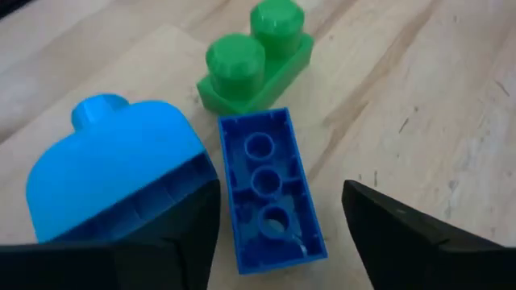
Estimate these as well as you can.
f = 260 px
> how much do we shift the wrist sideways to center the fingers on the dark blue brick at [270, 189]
Left by 0.6 cm.
